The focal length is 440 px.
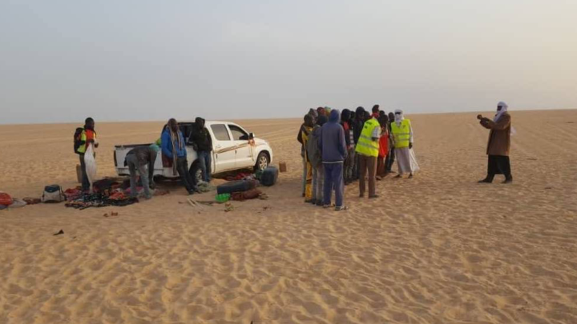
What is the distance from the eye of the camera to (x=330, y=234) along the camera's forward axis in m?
6.87

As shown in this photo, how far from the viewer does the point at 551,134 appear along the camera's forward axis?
88.6ft

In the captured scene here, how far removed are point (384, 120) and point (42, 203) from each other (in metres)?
8.23

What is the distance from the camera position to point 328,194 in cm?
872

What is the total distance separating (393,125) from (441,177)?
6.50 feet

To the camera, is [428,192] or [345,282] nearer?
[345,282]

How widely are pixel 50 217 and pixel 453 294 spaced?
735 centimetres

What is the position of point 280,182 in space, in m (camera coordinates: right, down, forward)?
(-0.23, 0.55, 12.11)

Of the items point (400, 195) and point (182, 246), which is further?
point (400, 195)

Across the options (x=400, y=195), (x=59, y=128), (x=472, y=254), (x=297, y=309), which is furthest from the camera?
(x=59, y=128)

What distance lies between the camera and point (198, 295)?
479cm

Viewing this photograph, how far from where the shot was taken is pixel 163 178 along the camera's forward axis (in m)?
11.2

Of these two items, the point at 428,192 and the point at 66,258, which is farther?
the point at 428,192

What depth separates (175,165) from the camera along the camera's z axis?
34.1 ft

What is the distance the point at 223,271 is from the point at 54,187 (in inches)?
245

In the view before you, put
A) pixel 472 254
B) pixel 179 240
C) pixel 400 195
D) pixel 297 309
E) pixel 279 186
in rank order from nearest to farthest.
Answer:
1. pixel 297 309
2. pixel 472 254
3. pixel 179 240
4. pixel 400 195
5. pixel 279 186

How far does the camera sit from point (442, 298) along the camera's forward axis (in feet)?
14.8

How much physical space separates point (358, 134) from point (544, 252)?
18.3ft

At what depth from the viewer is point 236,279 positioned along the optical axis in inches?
203

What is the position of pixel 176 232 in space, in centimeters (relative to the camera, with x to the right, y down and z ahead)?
(-181, 114, 720)

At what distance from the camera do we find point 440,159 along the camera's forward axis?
16.4m

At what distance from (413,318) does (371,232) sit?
2770mm

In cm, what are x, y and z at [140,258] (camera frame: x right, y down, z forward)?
(-199, 129, 598)
